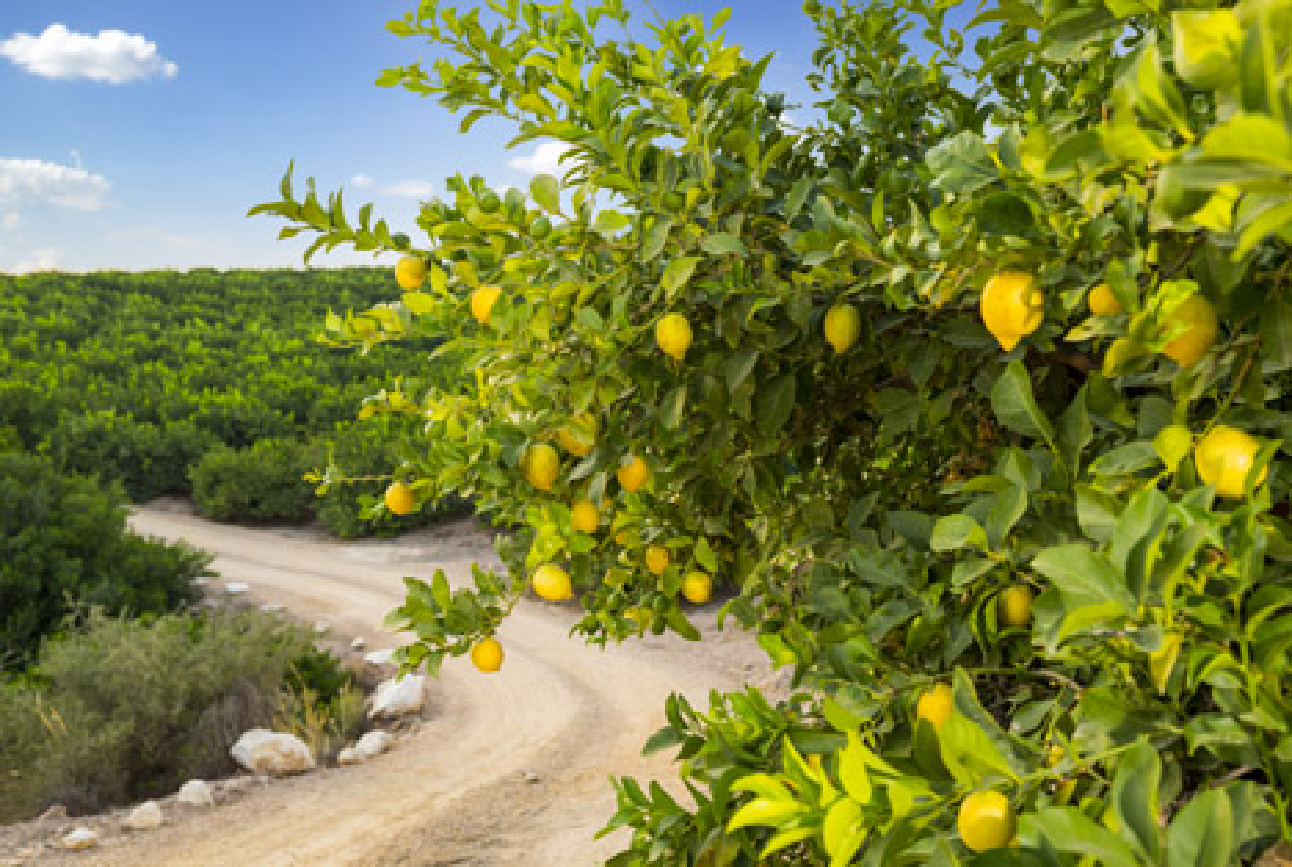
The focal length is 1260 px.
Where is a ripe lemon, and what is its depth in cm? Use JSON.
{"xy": [1011, 307], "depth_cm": 131.3}
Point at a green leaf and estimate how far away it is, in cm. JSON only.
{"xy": [1083, 575], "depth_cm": 113.3}
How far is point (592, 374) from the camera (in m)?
1.597
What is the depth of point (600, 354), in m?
1.588
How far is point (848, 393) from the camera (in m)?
1.814
